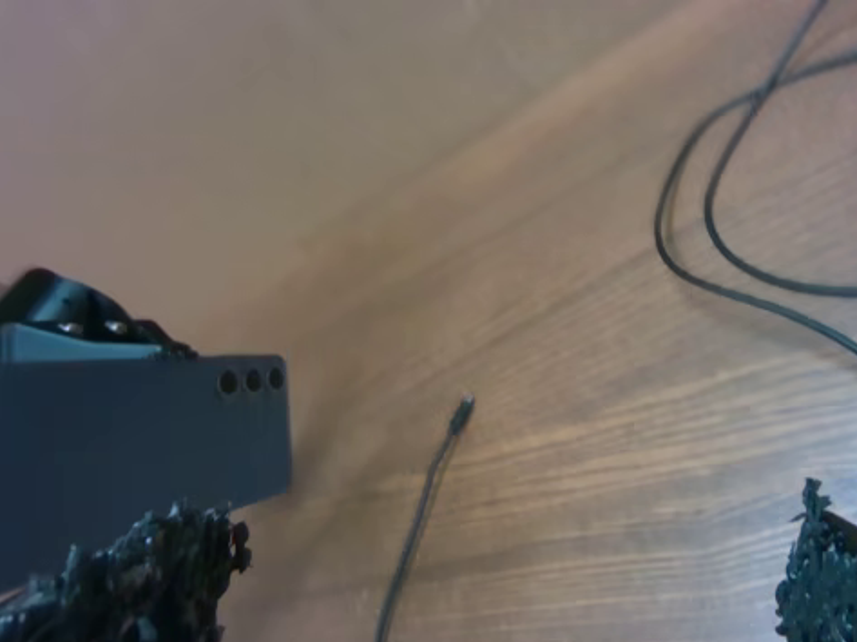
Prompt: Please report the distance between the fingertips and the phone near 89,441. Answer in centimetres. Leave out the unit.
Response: 21.6

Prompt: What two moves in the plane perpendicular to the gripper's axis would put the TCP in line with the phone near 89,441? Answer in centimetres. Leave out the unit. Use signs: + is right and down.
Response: [-16.8, 6.7]

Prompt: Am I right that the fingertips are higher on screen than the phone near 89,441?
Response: no

